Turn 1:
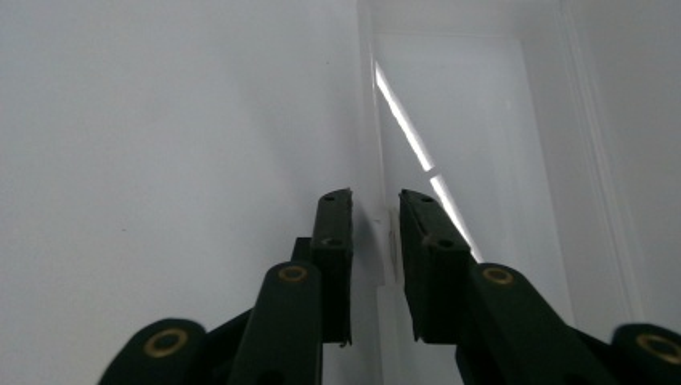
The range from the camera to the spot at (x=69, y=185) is 111 mm.
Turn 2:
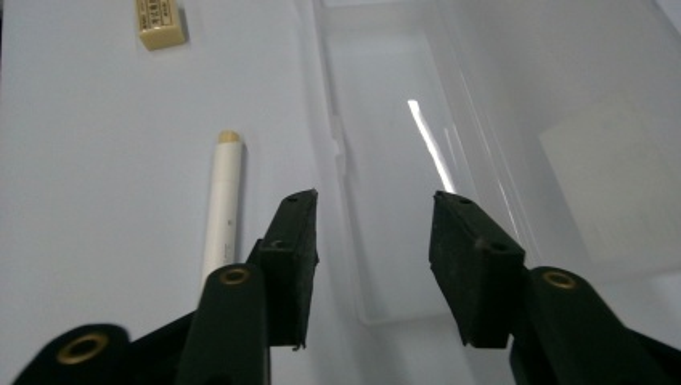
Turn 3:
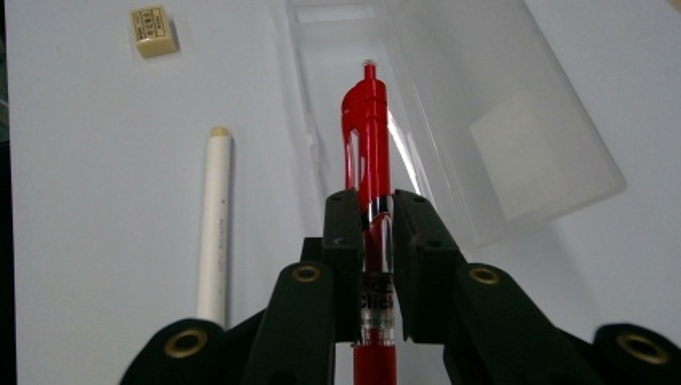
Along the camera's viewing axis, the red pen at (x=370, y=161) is 104 mm out.
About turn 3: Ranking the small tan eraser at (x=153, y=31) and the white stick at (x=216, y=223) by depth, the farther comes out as the small tan eraser.
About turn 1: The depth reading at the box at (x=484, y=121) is 134 mm.
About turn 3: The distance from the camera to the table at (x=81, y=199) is 194 mm.
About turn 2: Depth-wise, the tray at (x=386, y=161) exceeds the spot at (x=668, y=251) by 77 mm.
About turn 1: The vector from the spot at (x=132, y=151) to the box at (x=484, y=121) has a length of 127 mm.
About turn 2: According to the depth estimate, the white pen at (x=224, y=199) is 161 mm from the camera.
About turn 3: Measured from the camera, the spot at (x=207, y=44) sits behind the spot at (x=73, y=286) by 71 mm.
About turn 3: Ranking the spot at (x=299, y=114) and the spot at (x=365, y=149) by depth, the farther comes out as the spot at (x=299, y=114).
